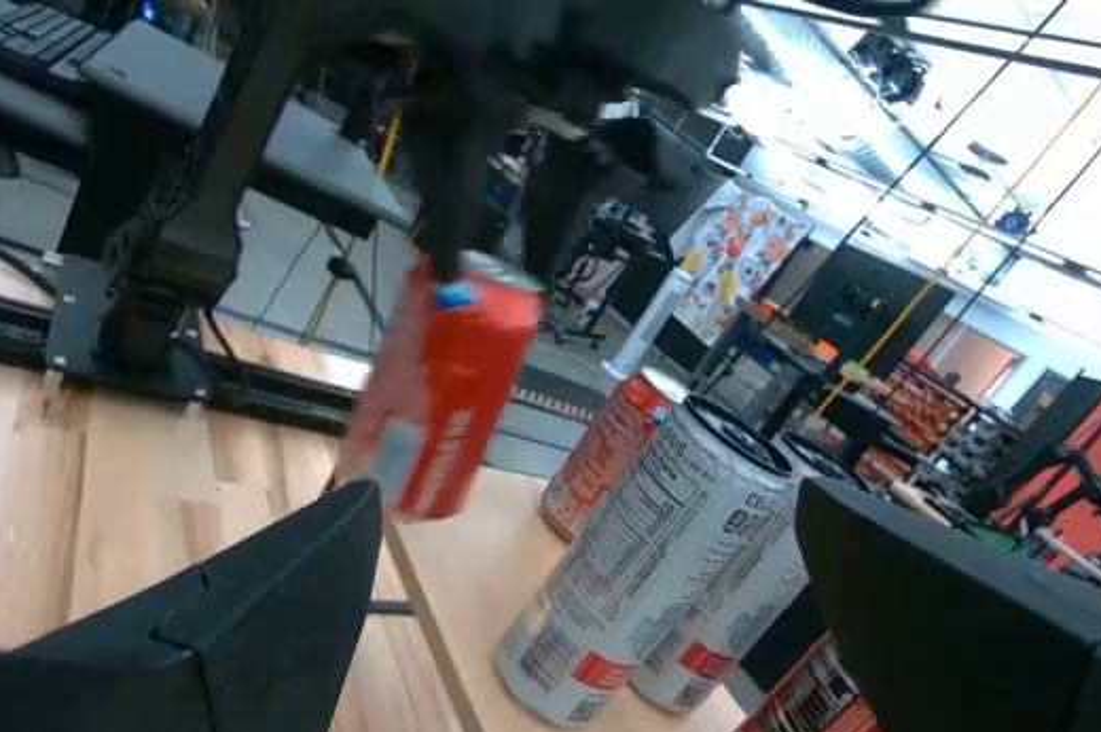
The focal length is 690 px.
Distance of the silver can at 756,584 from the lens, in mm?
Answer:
336 millimetres.
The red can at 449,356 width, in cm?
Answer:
6 centimetres.
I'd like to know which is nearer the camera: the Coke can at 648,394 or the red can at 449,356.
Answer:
The red can.
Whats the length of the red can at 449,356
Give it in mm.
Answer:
125 millimetres.
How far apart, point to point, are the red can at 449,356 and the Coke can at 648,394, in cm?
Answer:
19 centimetres.
